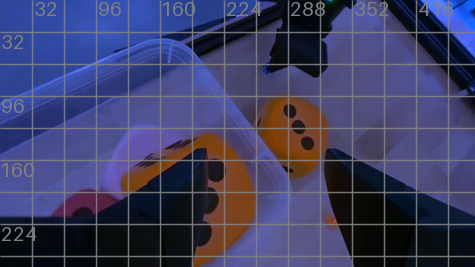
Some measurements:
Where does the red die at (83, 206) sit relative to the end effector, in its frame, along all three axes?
14.3 cm to the left; 10.6 cm down; 10.5 cm forward

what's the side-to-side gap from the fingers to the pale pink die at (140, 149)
10.3 cm to the left

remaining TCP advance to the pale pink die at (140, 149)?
about 14.6 cm

